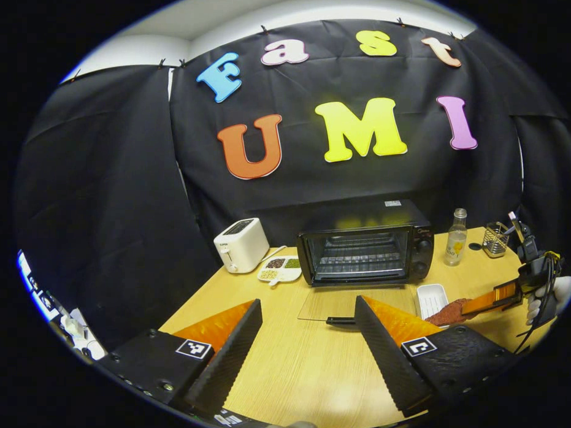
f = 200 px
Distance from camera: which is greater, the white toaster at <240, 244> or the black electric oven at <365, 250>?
the white toaster

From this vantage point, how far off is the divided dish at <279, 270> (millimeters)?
645 mm

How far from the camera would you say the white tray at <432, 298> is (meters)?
0.327 m

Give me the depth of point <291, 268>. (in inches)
25.1 in

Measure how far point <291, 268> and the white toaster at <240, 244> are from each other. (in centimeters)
19.8 cm

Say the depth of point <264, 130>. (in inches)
30.5 in

